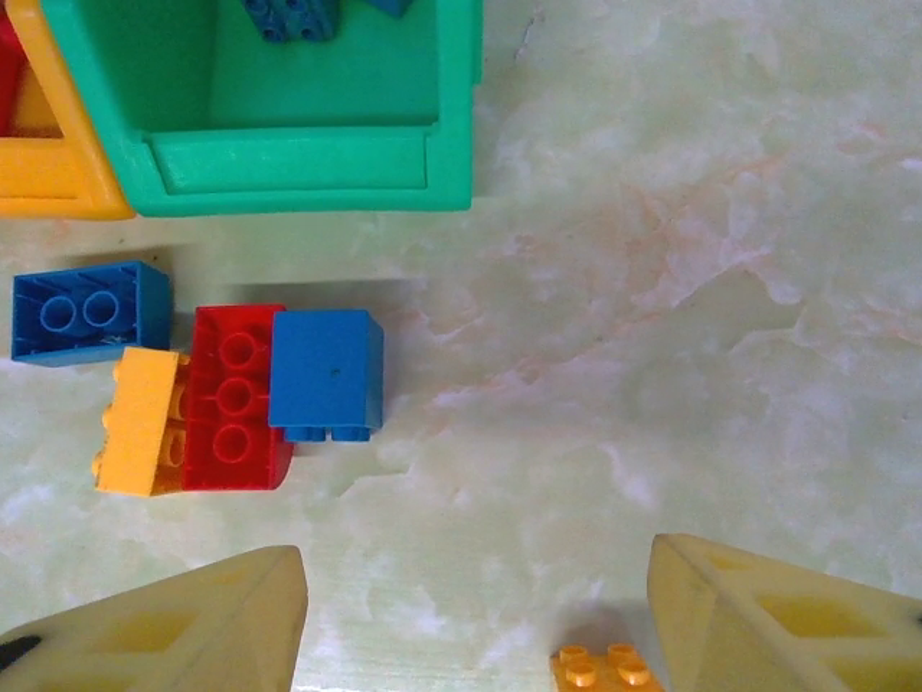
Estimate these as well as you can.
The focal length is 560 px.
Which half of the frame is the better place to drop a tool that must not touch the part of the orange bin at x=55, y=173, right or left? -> right
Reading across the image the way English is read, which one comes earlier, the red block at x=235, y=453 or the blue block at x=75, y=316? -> the blue block
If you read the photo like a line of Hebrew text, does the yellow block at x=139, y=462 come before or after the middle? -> after
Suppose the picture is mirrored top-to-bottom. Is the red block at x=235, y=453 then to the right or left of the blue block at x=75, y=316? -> right
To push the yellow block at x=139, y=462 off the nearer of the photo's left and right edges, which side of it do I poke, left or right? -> right
